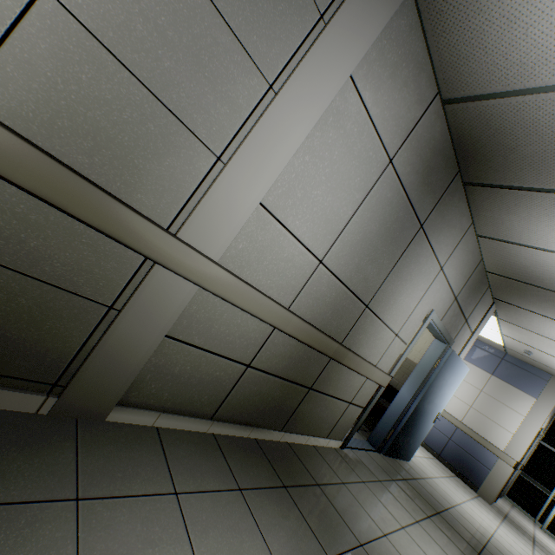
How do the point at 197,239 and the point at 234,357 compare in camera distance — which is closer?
the point at 197,239

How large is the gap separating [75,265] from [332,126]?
170 centimetres

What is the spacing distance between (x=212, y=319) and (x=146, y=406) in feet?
2.28

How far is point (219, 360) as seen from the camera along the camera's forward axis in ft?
6.56

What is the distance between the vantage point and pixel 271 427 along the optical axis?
104 inches

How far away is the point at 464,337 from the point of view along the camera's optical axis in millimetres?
4914

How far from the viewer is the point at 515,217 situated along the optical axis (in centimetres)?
293

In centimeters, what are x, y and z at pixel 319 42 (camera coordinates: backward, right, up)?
(-155, 23, 131)

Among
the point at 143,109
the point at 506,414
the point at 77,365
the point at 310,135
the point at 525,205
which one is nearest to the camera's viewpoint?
the point at 143,109

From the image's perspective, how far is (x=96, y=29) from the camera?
1070 millimetres

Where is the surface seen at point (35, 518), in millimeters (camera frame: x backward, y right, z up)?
(-1044, -909, -905)

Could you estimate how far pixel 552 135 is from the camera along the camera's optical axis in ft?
6.63

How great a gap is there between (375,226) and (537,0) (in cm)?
151

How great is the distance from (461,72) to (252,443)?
336 cm

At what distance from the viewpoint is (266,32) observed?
1.40 meters

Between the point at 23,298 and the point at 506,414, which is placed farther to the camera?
the point at 506,414

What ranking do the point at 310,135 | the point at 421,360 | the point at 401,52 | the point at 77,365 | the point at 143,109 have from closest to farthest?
1. the point at 143,109
2. the point at 77,365
3. the point at 310,135
4. the point at 401,52
5. the point at 421,360

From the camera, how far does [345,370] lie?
3037 mm

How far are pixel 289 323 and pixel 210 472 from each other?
3.67 feet

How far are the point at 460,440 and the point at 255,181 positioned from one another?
8612 mm

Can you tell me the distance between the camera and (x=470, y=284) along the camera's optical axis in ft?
13.7

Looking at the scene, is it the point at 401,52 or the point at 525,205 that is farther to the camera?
the point at 525,205

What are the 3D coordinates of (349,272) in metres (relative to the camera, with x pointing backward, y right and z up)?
(-2.47, 0.64, 0.04)
